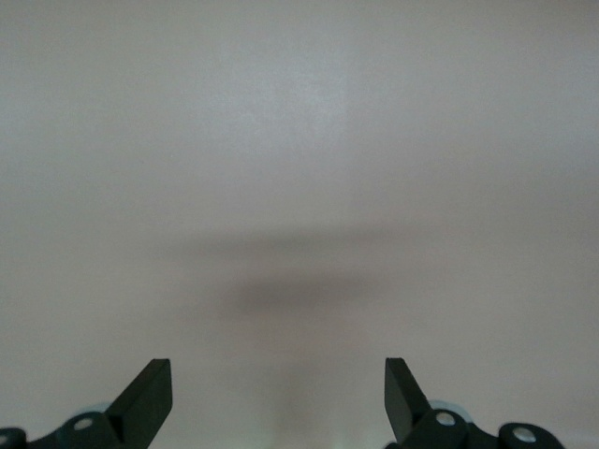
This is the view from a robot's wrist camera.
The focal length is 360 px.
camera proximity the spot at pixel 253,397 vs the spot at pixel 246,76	The spot at pixel 246,76
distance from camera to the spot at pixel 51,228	575 mm
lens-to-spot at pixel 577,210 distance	578 mm
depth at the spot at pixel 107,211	572 mm
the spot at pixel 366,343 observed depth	614 mm
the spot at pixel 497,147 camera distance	559 mm
